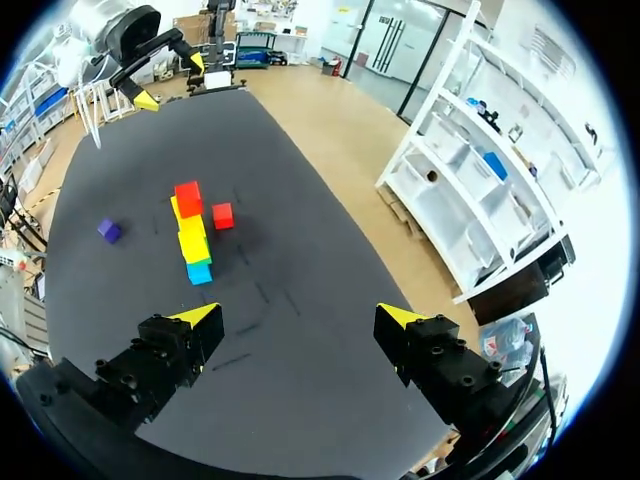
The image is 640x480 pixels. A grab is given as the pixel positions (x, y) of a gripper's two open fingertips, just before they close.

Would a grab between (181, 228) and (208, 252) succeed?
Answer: No

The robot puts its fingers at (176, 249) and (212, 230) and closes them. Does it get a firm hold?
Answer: Yes

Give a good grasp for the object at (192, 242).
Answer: [[174, 253], [204, 195]]

